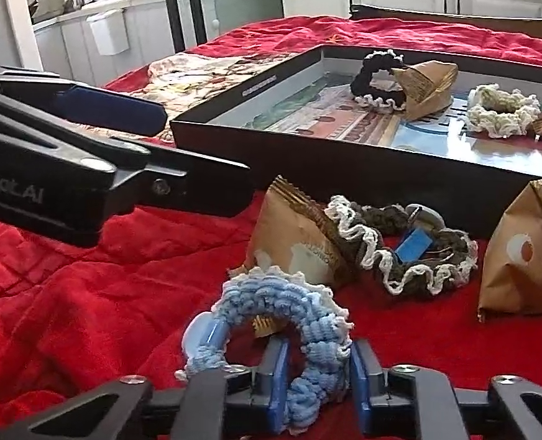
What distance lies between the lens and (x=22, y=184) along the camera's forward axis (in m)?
0.095

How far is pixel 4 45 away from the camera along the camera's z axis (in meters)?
1.278

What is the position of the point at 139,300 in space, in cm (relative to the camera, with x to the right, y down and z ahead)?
(-6.5, 3.9, 22.0)

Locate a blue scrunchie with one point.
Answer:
(280, 324)

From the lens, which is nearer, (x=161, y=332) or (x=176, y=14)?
(x=161, y=332)

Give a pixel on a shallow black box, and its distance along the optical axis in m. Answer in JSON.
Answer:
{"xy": [448, 187], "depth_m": 0.216}

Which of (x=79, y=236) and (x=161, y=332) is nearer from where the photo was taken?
(x=79, y=236)

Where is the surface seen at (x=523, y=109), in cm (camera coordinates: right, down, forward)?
(18.5, -8.4, 30.1)

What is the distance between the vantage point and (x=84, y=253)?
262mm

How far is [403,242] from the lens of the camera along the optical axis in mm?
215

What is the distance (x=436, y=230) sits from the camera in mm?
221

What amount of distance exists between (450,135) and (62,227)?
0.286 metres

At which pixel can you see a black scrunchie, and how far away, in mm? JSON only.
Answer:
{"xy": [373, 84], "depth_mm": 384}

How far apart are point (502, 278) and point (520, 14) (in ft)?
5.786

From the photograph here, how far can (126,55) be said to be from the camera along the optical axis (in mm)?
2882

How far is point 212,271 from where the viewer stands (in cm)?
23.5

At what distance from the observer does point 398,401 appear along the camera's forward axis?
8.8 cm

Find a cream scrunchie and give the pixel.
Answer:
(501, 112)

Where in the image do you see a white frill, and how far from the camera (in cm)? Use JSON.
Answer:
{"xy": [411, 243], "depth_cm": 21.3}

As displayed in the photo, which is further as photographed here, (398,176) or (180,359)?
(398,176)

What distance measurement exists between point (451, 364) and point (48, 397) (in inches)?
6.47

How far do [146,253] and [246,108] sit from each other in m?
0.174

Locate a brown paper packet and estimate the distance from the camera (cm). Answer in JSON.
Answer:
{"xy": [293, 237], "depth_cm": 19.2}
